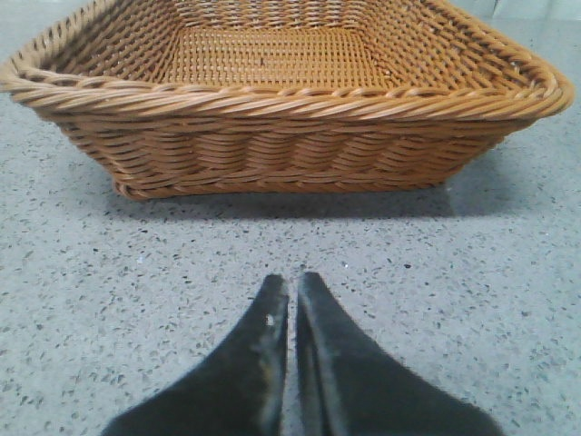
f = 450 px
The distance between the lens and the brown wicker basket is 162mm.
